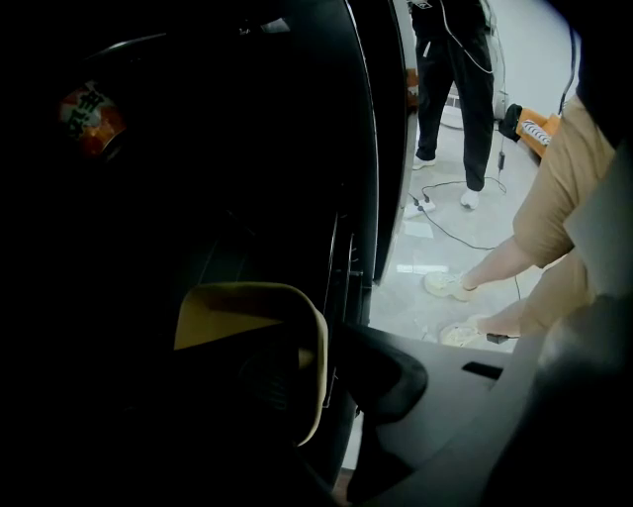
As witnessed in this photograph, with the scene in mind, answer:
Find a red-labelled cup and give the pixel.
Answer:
(91, 121)

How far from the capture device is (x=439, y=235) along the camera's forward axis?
2.781ft

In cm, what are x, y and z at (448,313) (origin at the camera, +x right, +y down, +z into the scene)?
(72.9, 34.8, 62.9)

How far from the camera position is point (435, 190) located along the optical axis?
1014 mm

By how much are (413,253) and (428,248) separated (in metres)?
0.114

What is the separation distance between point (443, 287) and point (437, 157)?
55.46 inches

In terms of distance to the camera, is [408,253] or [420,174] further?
[420,174]

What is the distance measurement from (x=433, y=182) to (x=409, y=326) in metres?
1.203

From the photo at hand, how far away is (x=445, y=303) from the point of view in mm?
659

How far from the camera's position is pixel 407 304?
0.738m

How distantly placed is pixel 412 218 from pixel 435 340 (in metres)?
0.808

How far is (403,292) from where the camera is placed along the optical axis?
778 millimetres

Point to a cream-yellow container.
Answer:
(247, 308)

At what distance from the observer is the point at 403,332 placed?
0.678 m

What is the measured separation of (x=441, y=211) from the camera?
3.007ft

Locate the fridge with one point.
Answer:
(287,139)

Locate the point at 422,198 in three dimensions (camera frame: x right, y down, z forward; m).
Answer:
(0.852, -0.415, 1.015)

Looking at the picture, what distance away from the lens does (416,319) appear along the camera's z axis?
68.3cm

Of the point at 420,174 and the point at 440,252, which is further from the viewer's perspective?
the point at 420,174

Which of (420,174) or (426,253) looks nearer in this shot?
(426,253)
